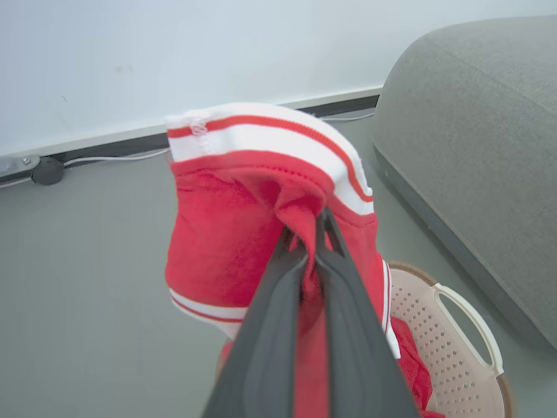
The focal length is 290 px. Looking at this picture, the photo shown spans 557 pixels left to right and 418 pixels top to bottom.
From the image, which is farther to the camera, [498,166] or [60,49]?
[60,49]

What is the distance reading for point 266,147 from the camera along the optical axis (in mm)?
79

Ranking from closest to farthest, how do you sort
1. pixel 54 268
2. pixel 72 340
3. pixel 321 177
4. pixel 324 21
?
pixel 321 177, pixel 72 340, pixel 54 268, pixel 324 21

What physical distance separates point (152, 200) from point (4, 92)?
0.312 metres

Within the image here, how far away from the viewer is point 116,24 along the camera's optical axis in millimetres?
486

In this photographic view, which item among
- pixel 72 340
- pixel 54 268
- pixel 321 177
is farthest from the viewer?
pixel 54 268

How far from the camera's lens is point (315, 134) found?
0.270ft

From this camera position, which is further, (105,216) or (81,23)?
(105,216)

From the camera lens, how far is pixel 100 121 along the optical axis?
61.1cm

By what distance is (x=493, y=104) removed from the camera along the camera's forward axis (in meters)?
0.330

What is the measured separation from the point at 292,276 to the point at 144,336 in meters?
0.464

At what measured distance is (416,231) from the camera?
21.88 inches

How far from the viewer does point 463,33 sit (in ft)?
1.288

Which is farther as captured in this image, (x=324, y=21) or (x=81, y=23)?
(x=324, y=21)

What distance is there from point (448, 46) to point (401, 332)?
43.0 centimetres

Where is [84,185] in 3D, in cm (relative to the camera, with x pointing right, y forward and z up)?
(-41.6, 62.7, 5.1)

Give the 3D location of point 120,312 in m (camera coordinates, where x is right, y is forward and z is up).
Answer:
(-0.253, 0.471, -0.166)

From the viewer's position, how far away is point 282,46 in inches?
23.95

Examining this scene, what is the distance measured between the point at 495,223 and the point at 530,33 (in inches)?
11.19

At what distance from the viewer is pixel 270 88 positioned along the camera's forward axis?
679 mm

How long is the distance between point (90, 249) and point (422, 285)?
561 millimetres

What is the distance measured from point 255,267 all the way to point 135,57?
0.596 metres

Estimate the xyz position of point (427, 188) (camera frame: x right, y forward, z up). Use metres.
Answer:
(0.250, 0.455, 0.034)
